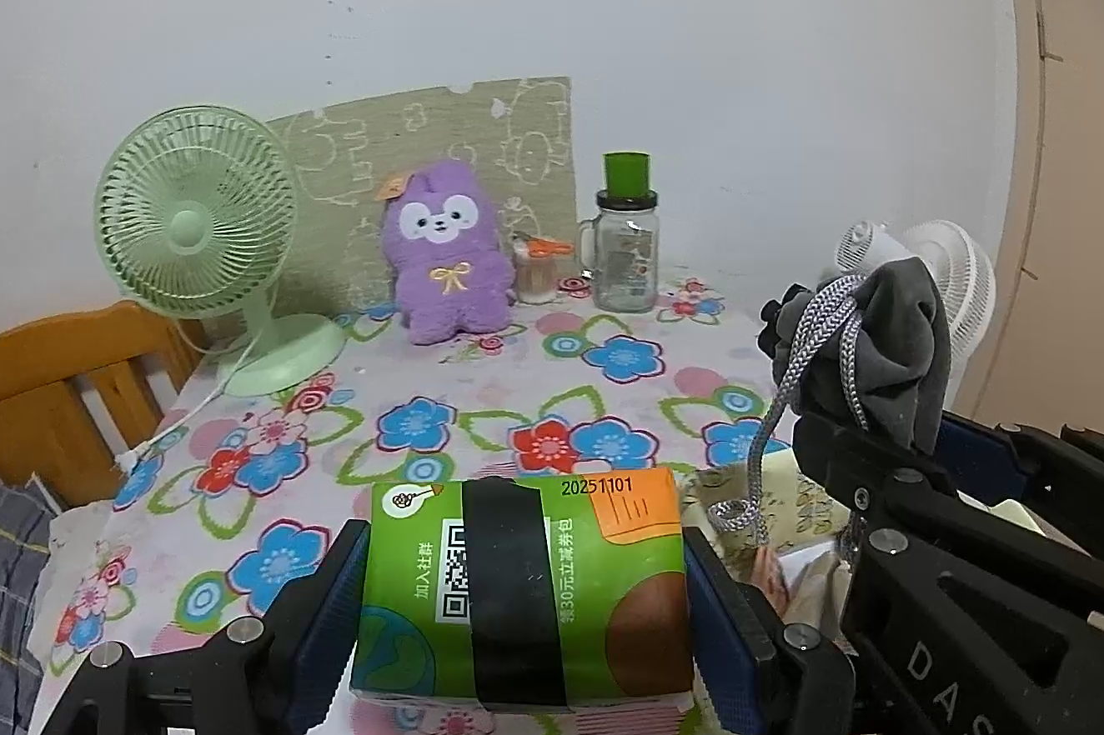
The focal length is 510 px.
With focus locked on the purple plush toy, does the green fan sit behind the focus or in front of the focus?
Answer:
In front of the focus.
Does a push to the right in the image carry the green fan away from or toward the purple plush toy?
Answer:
Toward.
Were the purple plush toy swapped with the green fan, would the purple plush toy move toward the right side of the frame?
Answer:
No.
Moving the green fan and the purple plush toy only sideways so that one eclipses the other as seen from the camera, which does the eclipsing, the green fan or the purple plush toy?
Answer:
The green fan.
